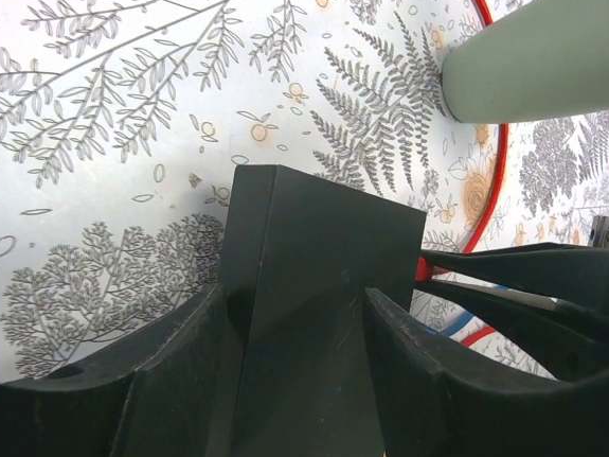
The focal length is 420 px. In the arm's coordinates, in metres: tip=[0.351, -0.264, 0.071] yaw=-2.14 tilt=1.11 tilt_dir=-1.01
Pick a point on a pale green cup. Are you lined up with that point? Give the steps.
Pale green cup: pixel (567, 55)
Going straight down, the gripper lands at: (290, 295)
Gap right in the picture ≈ 0.148 m
Gap up in the picture ≈ 0.125 m
Picture right, in the arm's axes = (cos(yaw), sin(yaw)) = (cos(-2.14), sin(-2.14)) = (-0.539, -0.842)
Picture up, in the arm's axes = (-sin(yaw), cos(yaw)) = (0.842, -0.539)
Move = gap right * picture right + gap up * picture up = 0.148 * (-0.539, -0.842) + 0.125 * (0.842, -0.539) = (0.025, -0.192) m
New position = tip + move = (0.351, -0.264) + (0.025, -0.192) = (0.376, -0.456) m
Distance to move = sqrt(0.025^2 + (-0.192)^2) = 0.194 m
Lined up (within 0.02 m)? 0.194 >= 0.02, so no
